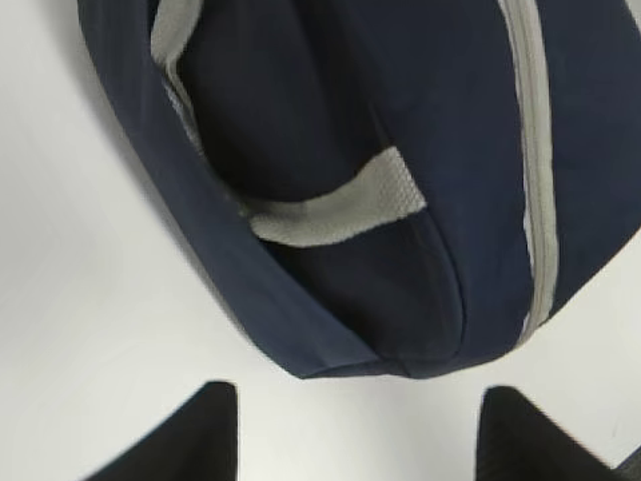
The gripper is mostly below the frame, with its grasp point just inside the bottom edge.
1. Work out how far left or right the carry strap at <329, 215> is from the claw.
0.012 meters left
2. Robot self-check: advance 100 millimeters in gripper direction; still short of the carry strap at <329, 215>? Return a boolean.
True
